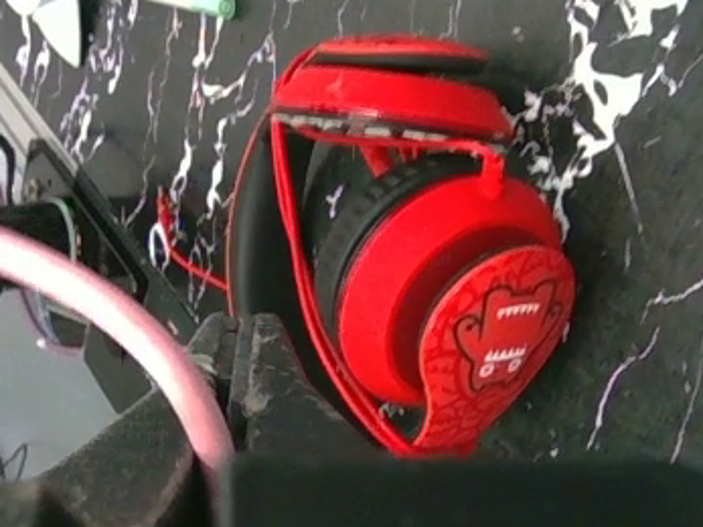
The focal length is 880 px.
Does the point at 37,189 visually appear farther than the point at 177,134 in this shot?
Yes

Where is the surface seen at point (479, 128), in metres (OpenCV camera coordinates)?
(0.041, -0.044, 0.288)

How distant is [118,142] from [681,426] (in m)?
0.406

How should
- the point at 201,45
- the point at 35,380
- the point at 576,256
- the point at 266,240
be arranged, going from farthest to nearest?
1. the point at 35,380
2. the point at 201,45
3. the point at 266,240
4. the point at 576,256

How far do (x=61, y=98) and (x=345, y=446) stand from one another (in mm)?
608

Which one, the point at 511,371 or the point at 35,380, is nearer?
the point at 511,371

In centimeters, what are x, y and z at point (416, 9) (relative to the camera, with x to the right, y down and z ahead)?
(2.6, -10.5, 36.2)

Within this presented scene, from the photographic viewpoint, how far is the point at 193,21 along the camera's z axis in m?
0.490

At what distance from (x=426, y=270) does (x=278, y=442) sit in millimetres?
190

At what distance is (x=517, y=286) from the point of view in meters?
0.271

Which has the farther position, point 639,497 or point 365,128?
point 365,128

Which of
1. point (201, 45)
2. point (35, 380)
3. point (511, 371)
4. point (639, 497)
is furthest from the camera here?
point (35, 380)

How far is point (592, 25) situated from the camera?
303 millimetres

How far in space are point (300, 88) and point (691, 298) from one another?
144 millimetres

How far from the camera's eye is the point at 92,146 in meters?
0.609

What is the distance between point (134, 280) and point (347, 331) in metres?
0.325

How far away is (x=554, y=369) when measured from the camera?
13.07 inches

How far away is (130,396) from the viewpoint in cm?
60.0

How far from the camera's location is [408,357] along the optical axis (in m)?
0.285

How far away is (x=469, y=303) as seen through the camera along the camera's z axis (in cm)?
26.7

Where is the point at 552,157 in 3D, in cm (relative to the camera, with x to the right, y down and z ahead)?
(7.1, -3.9, 32.1)

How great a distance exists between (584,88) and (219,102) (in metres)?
0.232

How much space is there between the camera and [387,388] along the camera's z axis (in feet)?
0.961
